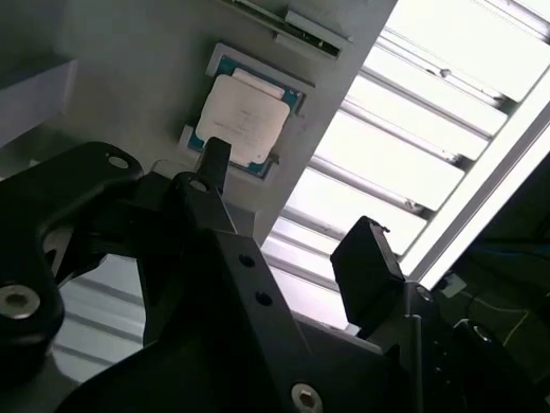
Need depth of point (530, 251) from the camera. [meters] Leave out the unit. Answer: 1.232
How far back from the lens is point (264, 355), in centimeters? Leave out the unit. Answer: 6.4
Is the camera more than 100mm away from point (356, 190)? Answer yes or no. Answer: Yes.
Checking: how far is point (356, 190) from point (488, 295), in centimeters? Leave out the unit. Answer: 127.1
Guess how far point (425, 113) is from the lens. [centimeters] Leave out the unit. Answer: 25.0
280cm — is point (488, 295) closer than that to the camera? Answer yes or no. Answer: Yes.
